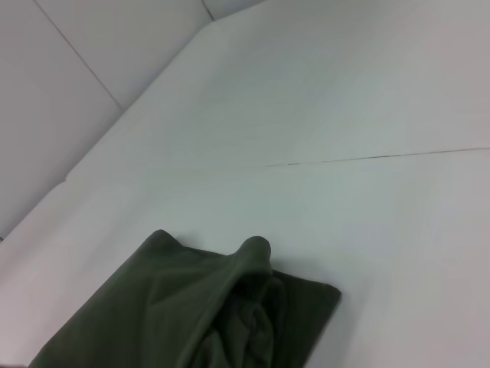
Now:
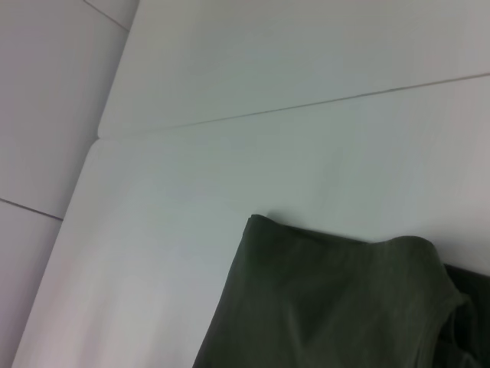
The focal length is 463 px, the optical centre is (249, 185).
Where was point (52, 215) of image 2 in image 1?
out of view
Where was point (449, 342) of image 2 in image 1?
[252, 299]
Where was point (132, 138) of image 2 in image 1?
[92, 181]
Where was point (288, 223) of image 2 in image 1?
[184, 243]
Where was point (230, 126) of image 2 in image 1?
[171, 176]
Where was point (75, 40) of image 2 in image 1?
[78, 101]
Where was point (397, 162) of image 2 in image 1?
[275, 205]
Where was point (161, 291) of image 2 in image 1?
[59, 294]
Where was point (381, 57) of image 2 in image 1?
[290, 141]
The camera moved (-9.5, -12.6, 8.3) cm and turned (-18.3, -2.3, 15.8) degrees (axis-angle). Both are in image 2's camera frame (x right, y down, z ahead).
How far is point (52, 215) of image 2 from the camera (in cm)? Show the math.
Same point in image 1: out of view, so can't triangulate
Depth by eye ≈ 83.1 cm
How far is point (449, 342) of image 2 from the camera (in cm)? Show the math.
Same point in image 1: (252, 299)
Lens distortion: small
Without the rotation = (252, 299) rotated by (18.3, 2.3, -15.8) degrees = (280, 143)
Shift in y = 143 − 342 = -199 px
Pixels from centre = 143 − 185 = -42 px
Depth = (focal length × move down − pixels from centre × move ahead) ÷ shift = (463 × (-12.6) − (-42) × 8.3) ÷ (-199) = (-5833.8 − (-348.6)) ÷ (-199) = -5485.2 ÷ (-199) = 27.6 cm
